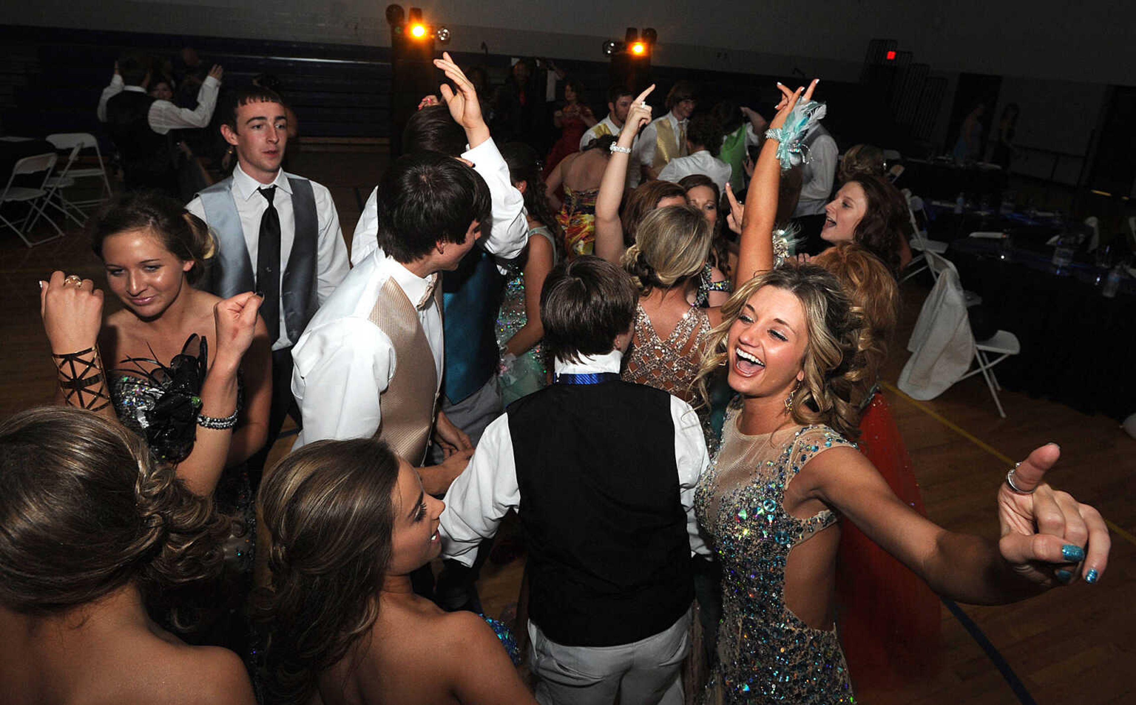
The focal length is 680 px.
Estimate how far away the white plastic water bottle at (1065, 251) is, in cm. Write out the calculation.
Endpoints: (1070, 234), (1059, 268)
Actual size: about 25.2 cm
Size in the image = sqrt((1070 - 1059)^2 + (268 - 234)^2) = 36 px
Depth = focal length * actual size / size in the image = 680 * 25.2 / 36 = 476.0 cm
